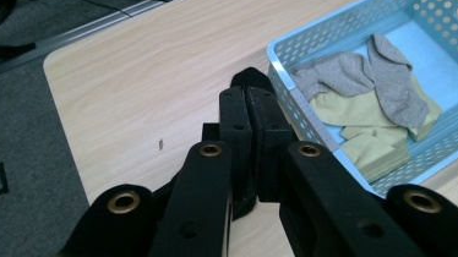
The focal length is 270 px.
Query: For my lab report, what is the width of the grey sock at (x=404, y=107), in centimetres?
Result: Close to 4.8 cm.
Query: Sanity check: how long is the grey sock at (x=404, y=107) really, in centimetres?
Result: Probably 14.6 cm.
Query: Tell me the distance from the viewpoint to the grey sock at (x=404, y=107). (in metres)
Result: Roughly 0.353 m.
